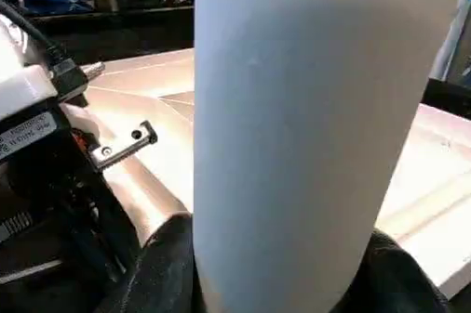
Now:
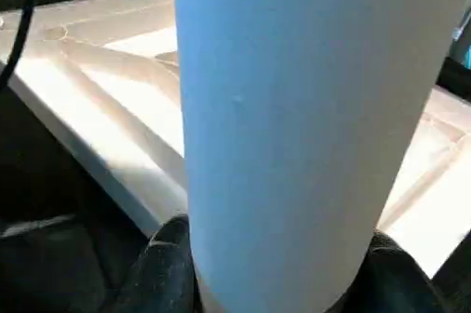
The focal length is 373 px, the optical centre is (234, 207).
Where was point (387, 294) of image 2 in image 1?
on the gripper
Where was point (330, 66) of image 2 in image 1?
out of view
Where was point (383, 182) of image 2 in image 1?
on the gripper
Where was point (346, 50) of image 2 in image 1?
out of view
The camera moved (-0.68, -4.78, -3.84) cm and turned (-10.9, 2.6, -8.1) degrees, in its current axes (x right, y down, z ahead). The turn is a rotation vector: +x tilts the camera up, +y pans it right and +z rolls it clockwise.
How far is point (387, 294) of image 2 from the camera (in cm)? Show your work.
Match in image 1: it moves with the camera, so can't triangulate
Depth ≈ 7.5 cm
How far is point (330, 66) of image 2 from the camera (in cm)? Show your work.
Match in image 1: out of view, so can't triangulate
Depth ≈ 4.8 cm
